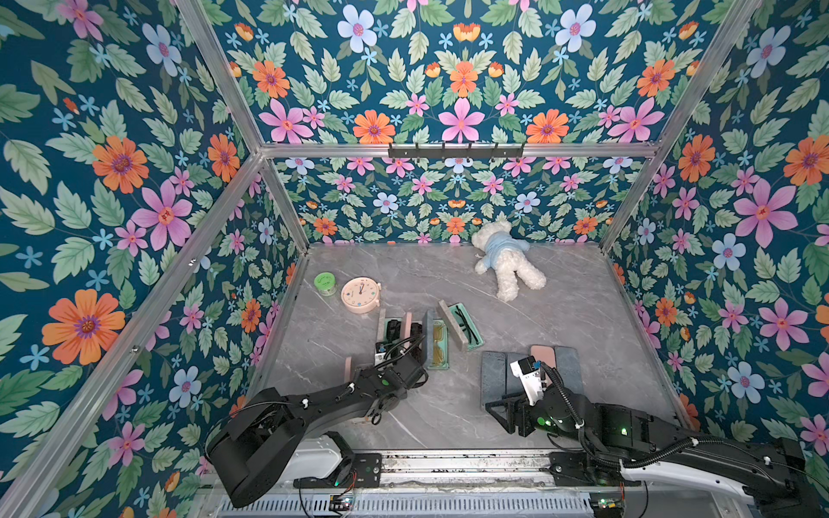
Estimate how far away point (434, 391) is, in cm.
88.0
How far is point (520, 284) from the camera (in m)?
1.091
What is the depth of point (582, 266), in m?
1.164
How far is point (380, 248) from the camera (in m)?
1.228
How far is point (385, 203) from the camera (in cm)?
112.2
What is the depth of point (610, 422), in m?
0.557
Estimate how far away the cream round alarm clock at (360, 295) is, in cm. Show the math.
Edges: (360, 276), (360, 314)
Real size ≈ 13.1 cm
Size in pixels = 314 − 276 = 38 px
Focal length ≈ 320 px
Depth = focal length × real size ÷ size in pixels = 320 × 13.1 ÷ 38 = 110.3 cm
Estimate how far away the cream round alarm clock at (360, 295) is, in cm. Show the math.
Edges: (340, 295), (379, 295)
Real size ≈ 13.1 cm
Size in pixels = 379 − 340 = 39 px
Depth = focal length × real size ÷ size in pixels = 320 × 13.1 ÷ 39 = 107.5 cm
